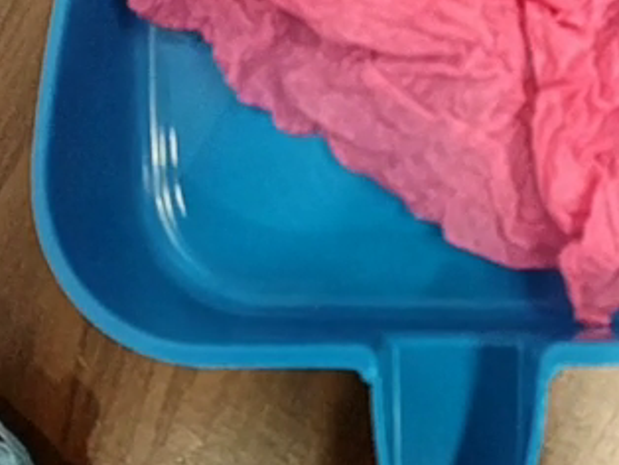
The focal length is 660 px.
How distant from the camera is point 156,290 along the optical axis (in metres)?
0.10

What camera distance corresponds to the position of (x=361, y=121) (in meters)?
0.09

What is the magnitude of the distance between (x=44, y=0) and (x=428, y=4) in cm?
7.5

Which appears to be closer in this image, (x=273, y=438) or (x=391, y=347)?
(x=391, y=347)

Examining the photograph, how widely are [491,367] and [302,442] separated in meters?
0.04

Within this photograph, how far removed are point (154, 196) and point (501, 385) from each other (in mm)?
60

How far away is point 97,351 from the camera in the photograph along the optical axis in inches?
4.42

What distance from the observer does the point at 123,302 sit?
0.281 ft

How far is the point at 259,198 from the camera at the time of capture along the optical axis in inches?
4.02

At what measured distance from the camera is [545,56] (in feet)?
0.26

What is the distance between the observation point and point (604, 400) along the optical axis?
3.82 inches

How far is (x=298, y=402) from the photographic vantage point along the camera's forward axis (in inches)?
4.17

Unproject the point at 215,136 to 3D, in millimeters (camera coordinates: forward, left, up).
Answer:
(104, 15, 15)

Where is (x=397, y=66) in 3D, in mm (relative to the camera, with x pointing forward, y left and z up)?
(85, -11, 22)

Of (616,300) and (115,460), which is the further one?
(115,460)

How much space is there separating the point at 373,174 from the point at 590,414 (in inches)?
2.06

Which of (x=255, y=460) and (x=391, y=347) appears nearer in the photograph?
(x=391, y=347)

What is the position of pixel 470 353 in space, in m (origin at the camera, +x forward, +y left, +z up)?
(0.080, -0.020, -0.015)

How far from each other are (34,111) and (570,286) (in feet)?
0.31

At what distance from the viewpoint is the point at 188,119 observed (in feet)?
0.34

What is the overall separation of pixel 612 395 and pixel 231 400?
2.48 inches
